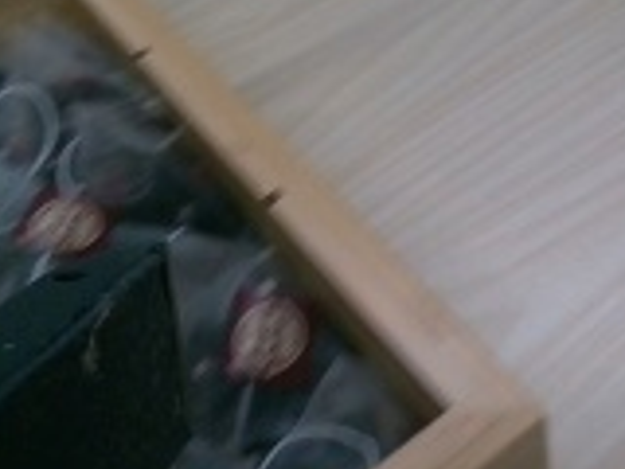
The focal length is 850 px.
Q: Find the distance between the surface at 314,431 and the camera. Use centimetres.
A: Around 18.2 centimetres.
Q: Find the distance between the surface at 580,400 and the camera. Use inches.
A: Around 8.8 inches.
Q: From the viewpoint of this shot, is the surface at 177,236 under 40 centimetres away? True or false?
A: True.
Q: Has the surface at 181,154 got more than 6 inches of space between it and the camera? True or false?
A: True.
